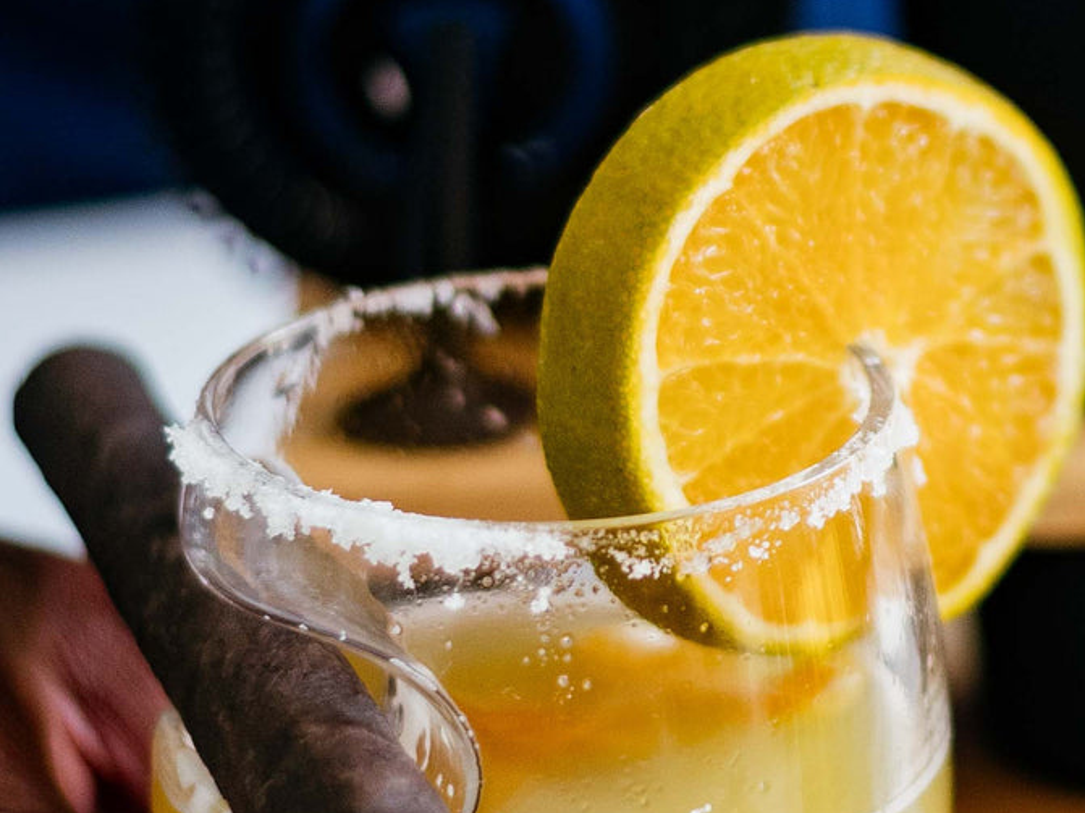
Input: From the image, estimate how long the salted rim at <476, 535> really is. [centimetres]
Output: approx. 7.8 centimetres
Input: Wider than 3 centimetres? I mean the orange slice at <807, 282>. (Y/N)
Output: Y
Input: Now determine: the orange slice at <807, 282> or the brown cigar at <280, 729>, which is farther from the camera?
Output: the orange slice
